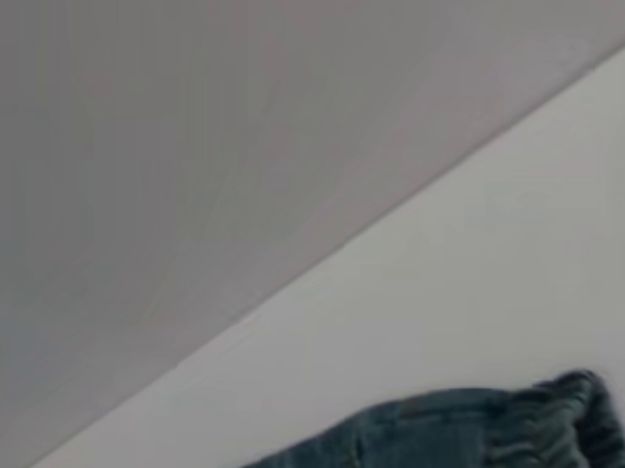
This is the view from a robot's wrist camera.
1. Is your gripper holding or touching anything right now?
No gripper is visible in this view, so I can't tell whether it is holding or touching anything.
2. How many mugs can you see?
None
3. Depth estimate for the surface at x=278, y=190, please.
18.1 in
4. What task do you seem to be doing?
It may involve handling a piece of clothing or fabric, but this view doesn't show enough to be sure.
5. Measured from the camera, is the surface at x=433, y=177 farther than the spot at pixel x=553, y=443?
yes
